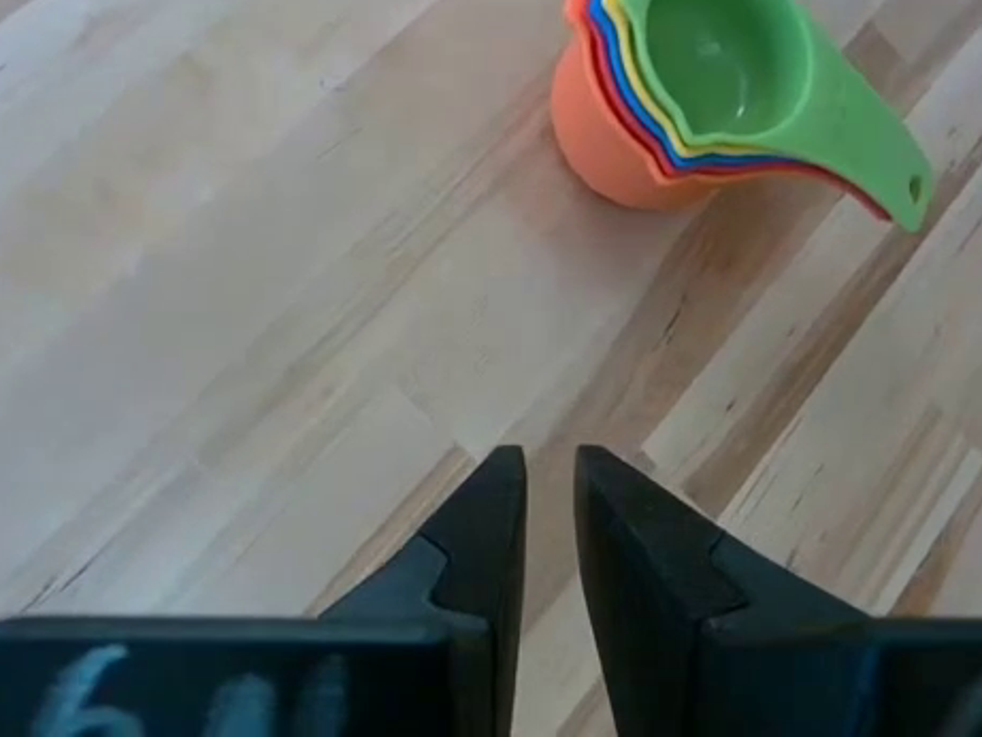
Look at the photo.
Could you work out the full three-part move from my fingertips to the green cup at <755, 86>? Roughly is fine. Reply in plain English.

82 mm to the right, 64 mm up and 164 mm forward in the hand's frame.

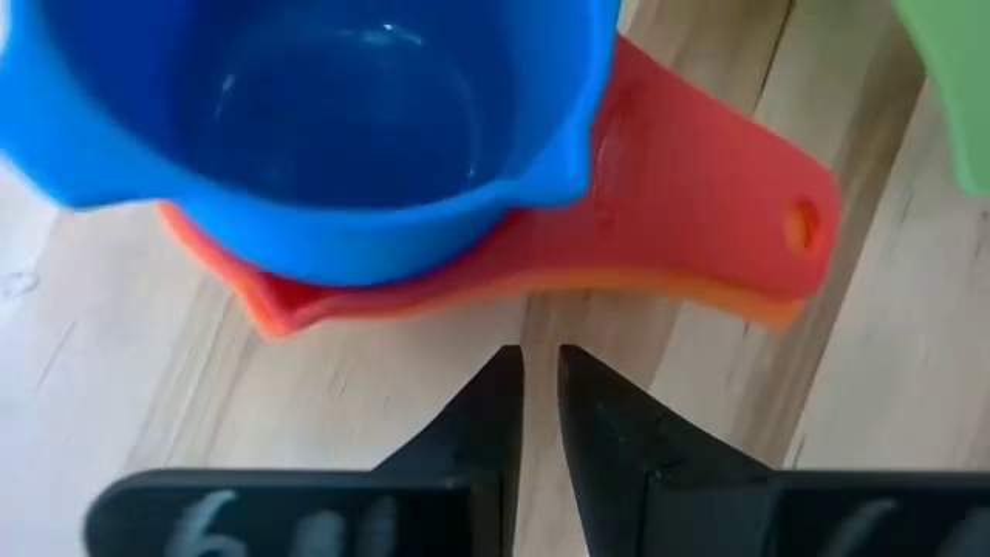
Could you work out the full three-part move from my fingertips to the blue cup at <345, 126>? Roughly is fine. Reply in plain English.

44 mm to the left, 50 mm up and 20 mm forward in the hand's frame.

